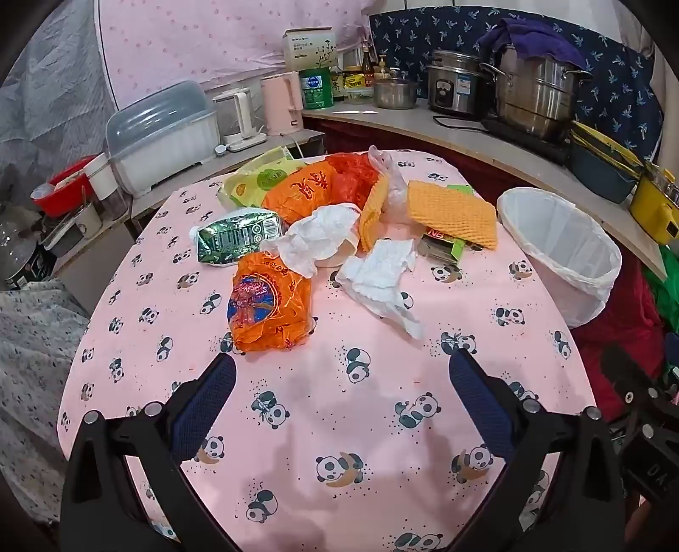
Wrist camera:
Operator: Compare the surface at <300, 380> with the surface at <279, 431>: which one is closer to the camera?
Robot: The surface at <279, 431>
Operator: What's the range from the camera to the surface at <142, 226>, in meters?
Robot: About 0.589 m
Operator: How far away from the viewer does the surface at <523, 391> sit, in meters?
Robot: About 0.172 m
Operator: Need the closer of the surface at <281, 425> and the surface at <386, 367> to the camera.
Robot: The surface at <281, 425>
